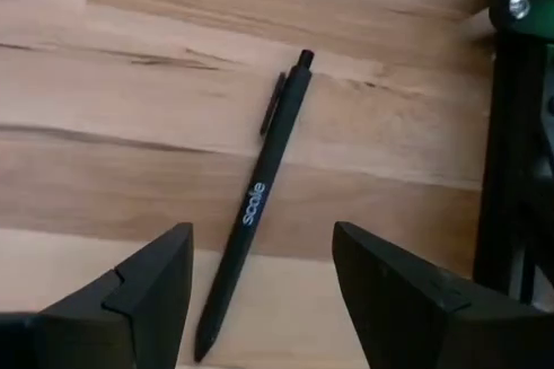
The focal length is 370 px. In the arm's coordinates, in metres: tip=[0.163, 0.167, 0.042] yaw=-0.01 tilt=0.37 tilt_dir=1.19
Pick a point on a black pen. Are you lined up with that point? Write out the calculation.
Black pen: pixel (254, 214)
Where the gripper would land: (240, 213)
Gap right in the image ≈ 0.006 m
Gap up in the image ≈ 0.000 m
Image right, in the arm's axes = (cos(yaw), sin(yaw)) = (cos(-0.01), sin(-0.01)) = (1.000, -0.010)
Image up, in the arm's axes = (-sin(yaw), cos(yaw)) = (0.010, 1.000)
Move = gap right * image right + gap up * image up = 0.006 * (1.000, -0.010) + 0.000 * (0.010, 1.000) = (0.006, 0.000) m
Goal = tip + move = (0.163, 0.167) + (0.006, 0.000) = (0.169, 0.167) m
Length of the move = sqrt(0.006^2 + 0.000^2) = 0.006 m
Lined up (within 0.02 m)? 0.006 < 0.02, so yes
